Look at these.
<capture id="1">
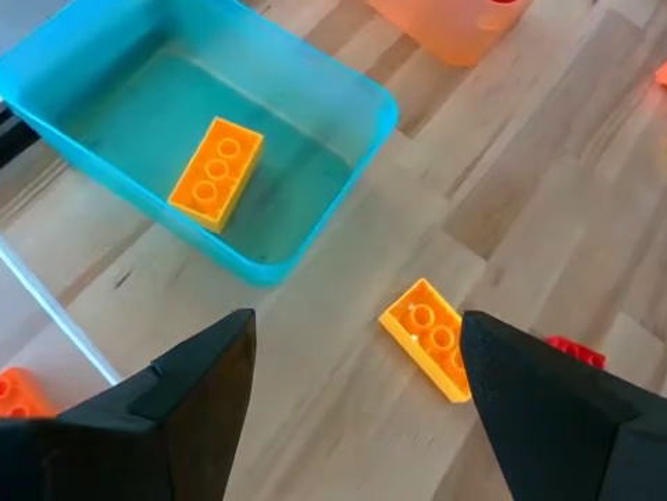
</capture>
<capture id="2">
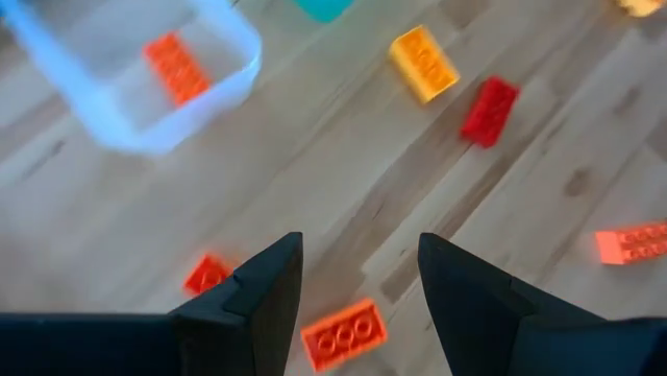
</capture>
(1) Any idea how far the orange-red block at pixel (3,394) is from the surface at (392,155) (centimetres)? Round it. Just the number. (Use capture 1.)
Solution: 26
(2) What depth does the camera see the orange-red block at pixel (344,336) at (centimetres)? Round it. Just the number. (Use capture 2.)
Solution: 27
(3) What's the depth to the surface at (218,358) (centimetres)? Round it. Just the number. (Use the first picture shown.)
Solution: 8
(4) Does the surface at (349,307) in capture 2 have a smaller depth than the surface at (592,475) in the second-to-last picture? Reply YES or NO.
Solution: NO
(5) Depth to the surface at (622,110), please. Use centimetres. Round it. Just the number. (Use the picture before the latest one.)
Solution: 36
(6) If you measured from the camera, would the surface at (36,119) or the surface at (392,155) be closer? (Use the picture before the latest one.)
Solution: surface at (36,119)
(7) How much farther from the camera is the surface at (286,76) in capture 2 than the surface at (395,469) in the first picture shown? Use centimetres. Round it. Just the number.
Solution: 7
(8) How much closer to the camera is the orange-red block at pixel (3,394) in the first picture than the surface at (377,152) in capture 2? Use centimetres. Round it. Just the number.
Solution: 11
